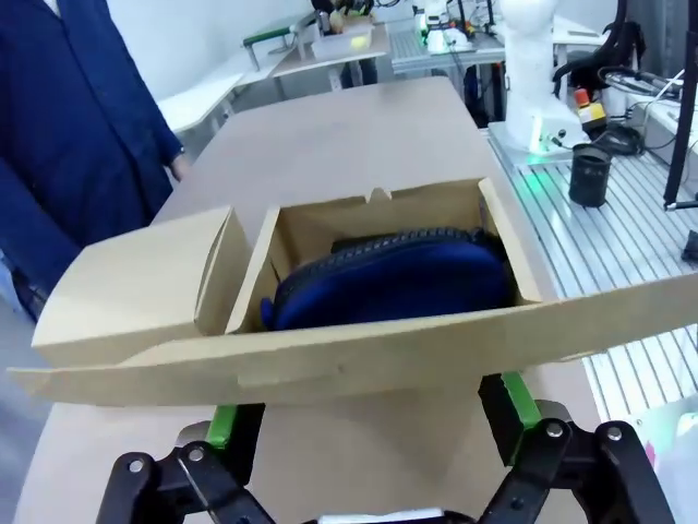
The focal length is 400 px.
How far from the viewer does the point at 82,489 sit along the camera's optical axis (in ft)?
0.973

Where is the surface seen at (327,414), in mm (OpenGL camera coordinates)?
(-19, -129, -333)

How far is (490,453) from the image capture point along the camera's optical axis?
0.903 ft

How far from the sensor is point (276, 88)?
225.3cm

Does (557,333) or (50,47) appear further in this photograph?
(50,47)

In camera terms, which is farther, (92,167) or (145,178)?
(145,178)

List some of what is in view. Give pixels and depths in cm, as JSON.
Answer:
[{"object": "navy pouch", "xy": [404, 287], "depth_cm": 31.7}]

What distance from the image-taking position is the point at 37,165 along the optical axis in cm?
48.8

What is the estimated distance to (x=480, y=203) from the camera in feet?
1.357

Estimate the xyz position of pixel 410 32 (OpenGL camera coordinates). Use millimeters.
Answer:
(392, 1491, -2182)

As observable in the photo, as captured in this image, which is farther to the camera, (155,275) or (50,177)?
(50,177)

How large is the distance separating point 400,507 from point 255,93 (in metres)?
2.308

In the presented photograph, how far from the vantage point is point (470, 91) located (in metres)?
2.136

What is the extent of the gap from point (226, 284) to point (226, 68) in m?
2.122

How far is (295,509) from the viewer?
27.1cm

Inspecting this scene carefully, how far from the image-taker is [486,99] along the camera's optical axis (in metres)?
2.167

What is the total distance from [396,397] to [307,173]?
0.444 metres

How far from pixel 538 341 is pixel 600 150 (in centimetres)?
74.0
